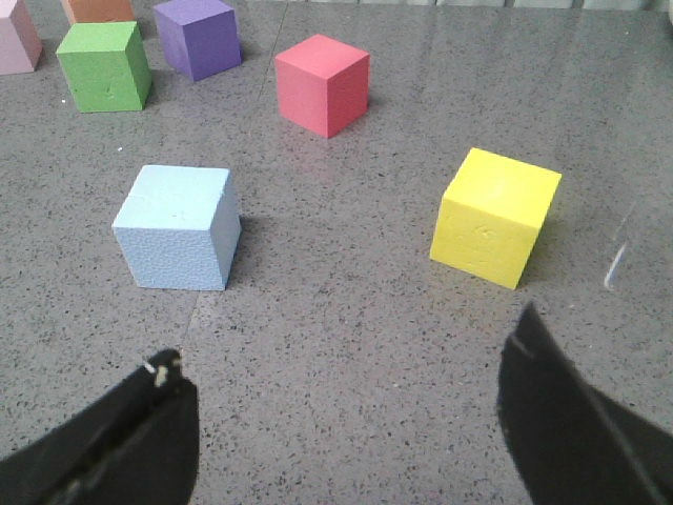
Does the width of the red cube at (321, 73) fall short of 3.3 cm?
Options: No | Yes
No
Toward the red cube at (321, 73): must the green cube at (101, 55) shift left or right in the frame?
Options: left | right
right
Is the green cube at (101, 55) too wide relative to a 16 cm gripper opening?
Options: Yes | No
No
